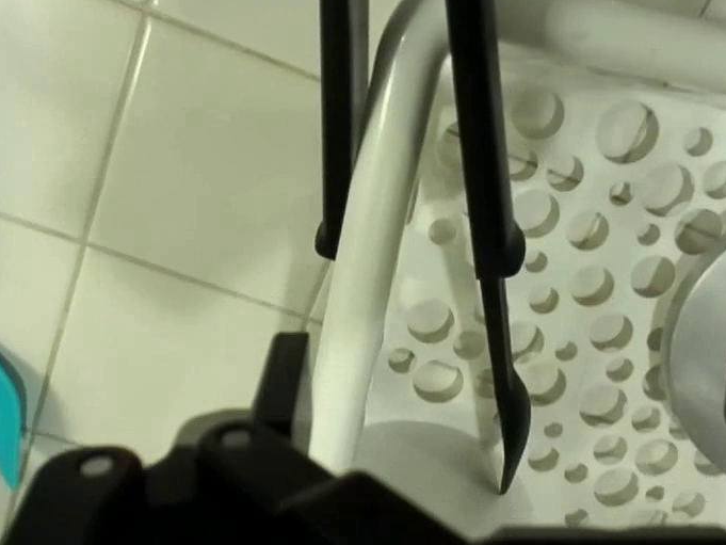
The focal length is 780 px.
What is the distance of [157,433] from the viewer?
0.414 m

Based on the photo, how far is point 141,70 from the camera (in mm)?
344

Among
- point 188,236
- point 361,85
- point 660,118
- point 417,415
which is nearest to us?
point 361,85

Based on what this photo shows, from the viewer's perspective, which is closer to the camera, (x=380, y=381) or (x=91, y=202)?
(x=91, y=202)

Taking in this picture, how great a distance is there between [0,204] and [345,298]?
0.199 metres

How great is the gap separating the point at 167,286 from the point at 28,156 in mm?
86

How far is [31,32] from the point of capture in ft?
1.107

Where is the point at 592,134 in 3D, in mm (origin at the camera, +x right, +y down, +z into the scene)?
(102, -62, 347)

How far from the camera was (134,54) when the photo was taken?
0.341m

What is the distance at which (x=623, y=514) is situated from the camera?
43.2 centimetres

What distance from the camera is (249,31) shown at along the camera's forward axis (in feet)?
1.110

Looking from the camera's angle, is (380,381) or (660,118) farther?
(380,381)

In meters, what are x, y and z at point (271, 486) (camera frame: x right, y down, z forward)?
(-0.012, 0.028, 0.103)

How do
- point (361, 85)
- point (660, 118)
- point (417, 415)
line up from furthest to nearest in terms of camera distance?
point (417, 415) → point (660, 118) → point (361, 85)

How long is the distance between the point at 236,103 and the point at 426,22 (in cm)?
14.4

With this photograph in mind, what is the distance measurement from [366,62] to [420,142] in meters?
0.030

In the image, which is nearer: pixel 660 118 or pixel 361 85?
pixel 361 85

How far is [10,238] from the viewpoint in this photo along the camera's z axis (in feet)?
1.222

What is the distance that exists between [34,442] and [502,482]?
0.245 meters

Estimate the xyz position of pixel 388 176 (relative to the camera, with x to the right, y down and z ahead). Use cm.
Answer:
(0.8, -3.0, 24.3)

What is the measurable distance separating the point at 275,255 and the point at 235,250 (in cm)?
1.9

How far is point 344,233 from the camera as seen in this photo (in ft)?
0.834

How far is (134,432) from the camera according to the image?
414mm
